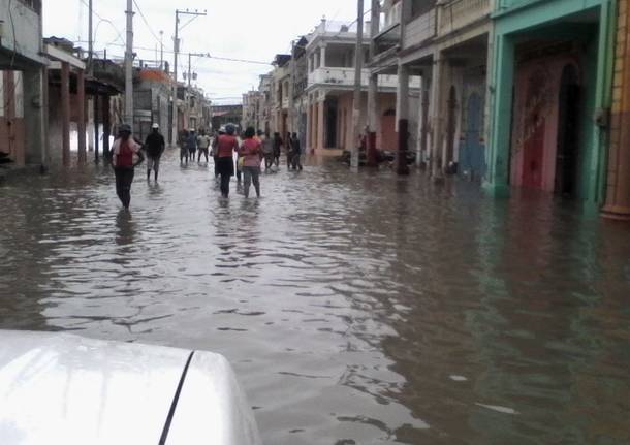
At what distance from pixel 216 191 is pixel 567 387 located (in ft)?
46.4

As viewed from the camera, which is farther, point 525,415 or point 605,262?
point 605,262

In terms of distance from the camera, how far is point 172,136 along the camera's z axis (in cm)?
7244

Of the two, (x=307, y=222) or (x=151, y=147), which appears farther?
(x=151, y=147)

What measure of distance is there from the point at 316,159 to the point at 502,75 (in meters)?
27.1

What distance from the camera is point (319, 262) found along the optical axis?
8562 mm

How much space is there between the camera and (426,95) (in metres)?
29.8

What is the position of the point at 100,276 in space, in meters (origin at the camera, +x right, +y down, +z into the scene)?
(-2.09, 0.52, 7.67)

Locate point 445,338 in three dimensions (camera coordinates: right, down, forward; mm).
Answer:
(930, 823, 5598)

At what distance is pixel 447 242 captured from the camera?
34.0 ft

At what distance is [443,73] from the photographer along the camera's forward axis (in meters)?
22.3

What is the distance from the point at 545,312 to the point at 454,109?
68.4 feet

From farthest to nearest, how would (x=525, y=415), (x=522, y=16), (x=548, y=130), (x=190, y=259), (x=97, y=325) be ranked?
(x=548, y=130)
(x=522, y=16)
(x=190, y=259)
(x=97, y=325)
(x=525, y=415)

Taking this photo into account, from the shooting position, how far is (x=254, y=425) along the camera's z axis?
7.15ft

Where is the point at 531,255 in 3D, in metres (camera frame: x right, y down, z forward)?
(2.56, 0.39, 9.31)

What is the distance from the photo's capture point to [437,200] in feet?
54.6

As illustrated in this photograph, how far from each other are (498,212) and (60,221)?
24.8 ft

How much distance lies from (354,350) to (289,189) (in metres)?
14.4

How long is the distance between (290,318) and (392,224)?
6.33 meters

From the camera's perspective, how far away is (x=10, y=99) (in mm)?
24828

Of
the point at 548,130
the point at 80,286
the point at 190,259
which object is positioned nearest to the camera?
the point at 80,286

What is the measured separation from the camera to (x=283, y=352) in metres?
5.17

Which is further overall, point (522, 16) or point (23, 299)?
point (522, 16)
